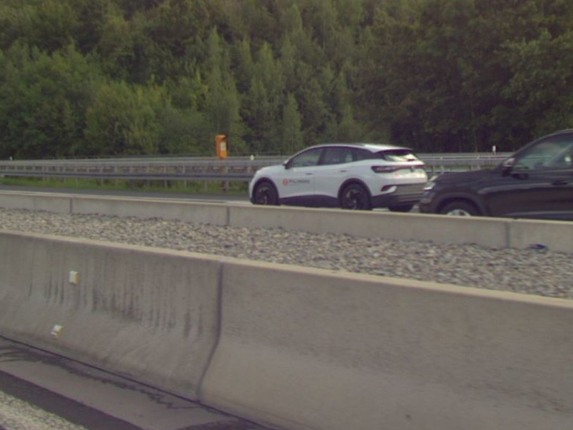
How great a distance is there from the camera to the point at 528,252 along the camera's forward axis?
558cm

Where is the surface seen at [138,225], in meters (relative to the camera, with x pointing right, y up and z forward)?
(-1.75, -0.10, 8.86)

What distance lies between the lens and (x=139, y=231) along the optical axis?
26.8ft

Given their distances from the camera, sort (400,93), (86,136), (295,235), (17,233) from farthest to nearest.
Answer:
(86,136)
(400,93)
(17,233)
(295,235)

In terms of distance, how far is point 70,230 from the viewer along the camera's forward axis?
857cm

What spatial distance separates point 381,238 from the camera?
22.8 ft

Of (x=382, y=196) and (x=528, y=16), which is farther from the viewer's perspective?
(x=528, y=16)

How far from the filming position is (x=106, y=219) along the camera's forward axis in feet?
32.1

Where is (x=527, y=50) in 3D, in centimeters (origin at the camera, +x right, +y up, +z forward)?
(1436, 954, 4302)

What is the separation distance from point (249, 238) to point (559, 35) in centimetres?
4264

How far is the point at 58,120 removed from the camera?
79.7 m

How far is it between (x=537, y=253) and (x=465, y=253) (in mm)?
532

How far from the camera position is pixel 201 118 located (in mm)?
78861

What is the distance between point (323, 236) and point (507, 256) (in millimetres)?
2126

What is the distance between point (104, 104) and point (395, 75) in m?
38.0

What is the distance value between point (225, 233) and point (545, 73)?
3884 cm

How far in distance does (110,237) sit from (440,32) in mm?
42997

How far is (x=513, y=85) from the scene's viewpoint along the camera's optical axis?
43594 millimetres

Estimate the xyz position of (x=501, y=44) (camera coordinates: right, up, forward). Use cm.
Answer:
(1360, 1048, 4570)

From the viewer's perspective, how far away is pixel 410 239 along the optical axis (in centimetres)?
673

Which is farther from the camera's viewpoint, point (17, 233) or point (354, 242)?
point (17, 233)

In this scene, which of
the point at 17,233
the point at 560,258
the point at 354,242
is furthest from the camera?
the point at 17,233

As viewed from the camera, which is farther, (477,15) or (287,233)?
(477,15)
